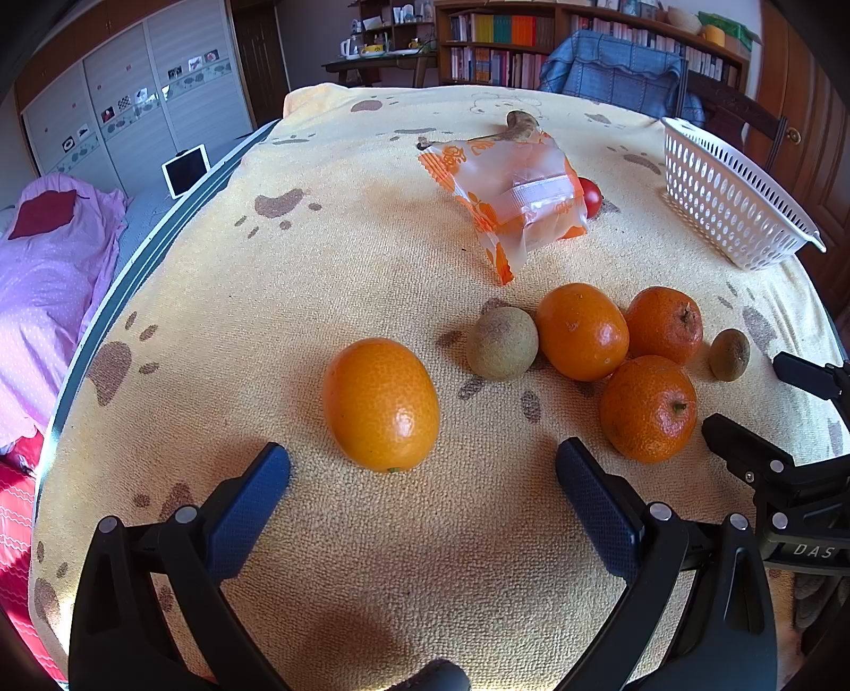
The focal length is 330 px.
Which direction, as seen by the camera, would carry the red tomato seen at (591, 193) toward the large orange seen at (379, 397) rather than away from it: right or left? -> left
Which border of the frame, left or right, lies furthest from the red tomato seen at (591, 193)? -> left
